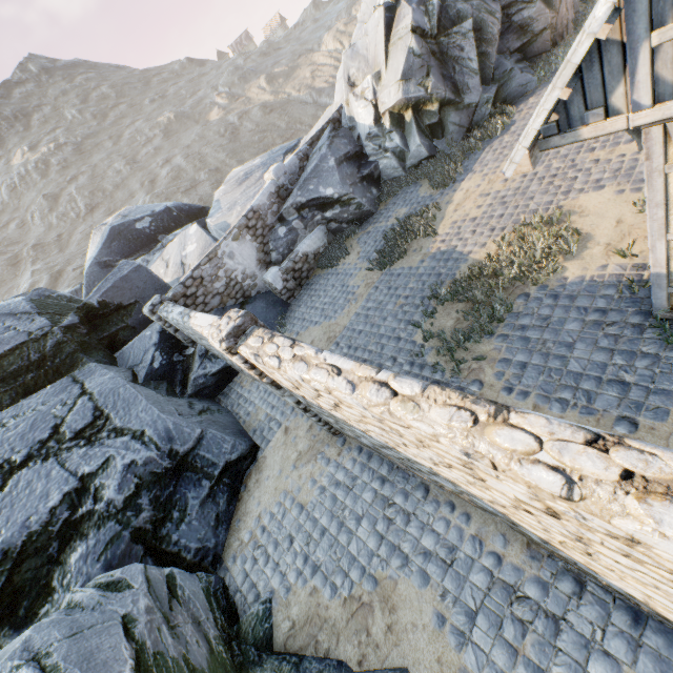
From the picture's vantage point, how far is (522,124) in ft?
33.9

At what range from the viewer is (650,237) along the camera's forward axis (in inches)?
157

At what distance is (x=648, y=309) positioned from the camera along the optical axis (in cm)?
495

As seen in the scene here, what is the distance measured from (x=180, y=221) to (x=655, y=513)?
21063 millimetres

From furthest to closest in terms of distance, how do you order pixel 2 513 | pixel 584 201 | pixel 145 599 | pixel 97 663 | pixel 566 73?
pixel 584 201
pixel 2 513
pixel 145 599
pixel 97 663
pixel 566 73

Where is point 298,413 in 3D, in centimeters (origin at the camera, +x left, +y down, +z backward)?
(92, 186, -809)

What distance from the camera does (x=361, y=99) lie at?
41.6ft

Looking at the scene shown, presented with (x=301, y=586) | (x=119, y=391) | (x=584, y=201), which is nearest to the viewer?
(x=301, y=586)

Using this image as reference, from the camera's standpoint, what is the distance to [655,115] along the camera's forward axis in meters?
2.95

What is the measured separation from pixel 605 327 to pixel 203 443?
25.5ft

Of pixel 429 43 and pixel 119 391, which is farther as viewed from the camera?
pixel 429 43

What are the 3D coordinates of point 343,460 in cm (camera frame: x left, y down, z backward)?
(-13, 238, -647)

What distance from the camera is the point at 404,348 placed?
7363mm

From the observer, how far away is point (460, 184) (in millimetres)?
10289

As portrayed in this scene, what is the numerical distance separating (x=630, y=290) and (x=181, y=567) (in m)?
9.19

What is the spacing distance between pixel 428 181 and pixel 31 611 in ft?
46.7

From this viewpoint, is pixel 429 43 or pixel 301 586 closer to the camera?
pixel 301 586

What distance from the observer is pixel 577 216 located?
269 inches

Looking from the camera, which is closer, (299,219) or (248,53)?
(299,219)

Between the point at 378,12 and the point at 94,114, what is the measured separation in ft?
283

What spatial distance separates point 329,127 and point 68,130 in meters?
82.6

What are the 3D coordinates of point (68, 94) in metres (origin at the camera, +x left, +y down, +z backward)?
(62.18, -56.32, -78.19)

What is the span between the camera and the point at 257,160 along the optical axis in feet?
65.5
